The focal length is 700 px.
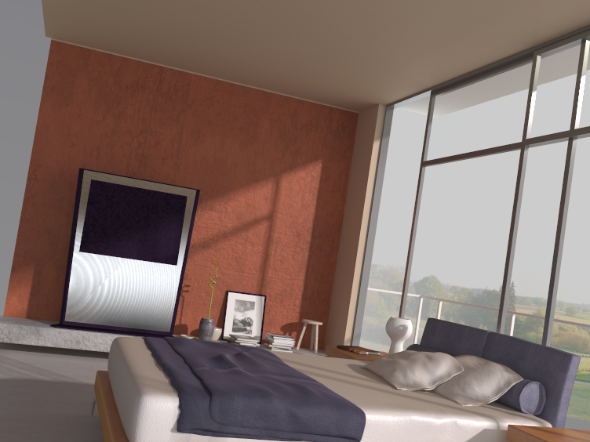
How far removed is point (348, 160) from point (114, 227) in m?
2.87

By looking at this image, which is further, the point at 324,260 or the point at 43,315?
the point at 324,260

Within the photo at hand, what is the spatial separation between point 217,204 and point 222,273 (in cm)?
78

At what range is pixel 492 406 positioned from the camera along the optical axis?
3.89m

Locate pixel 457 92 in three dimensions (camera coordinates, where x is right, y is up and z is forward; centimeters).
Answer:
(163, 129, 693)

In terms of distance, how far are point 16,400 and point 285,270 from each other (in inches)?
148

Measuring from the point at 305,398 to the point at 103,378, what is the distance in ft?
5.92

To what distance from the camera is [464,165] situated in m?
24.3

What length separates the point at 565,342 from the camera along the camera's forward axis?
22394 millimetres

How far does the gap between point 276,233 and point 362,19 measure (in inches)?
128

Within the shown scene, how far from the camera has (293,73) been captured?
23.6 ft

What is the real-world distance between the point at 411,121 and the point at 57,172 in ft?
63.3

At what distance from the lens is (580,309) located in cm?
2233

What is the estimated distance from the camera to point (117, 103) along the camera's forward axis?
7547 millimetres

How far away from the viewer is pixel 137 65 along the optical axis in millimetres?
7618

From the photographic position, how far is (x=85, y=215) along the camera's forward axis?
7.03 m

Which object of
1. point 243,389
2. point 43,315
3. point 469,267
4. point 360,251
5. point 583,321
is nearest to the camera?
point 243,389

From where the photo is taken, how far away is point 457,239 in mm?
24061

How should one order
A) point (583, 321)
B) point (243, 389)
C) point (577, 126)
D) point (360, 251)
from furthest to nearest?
point (583, 321) > point (360, 251) > point (577, 126) > point (243, 389)

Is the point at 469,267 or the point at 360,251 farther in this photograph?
the point at 469,267

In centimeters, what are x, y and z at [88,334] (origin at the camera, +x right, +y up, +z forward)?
(-201, -110, 686)

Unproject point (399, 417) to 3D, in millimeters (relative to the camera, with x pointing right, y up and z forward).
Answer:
(515, -967, 3382)

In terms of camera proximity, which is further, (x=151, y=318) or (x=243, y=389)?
(x=151, y=318)
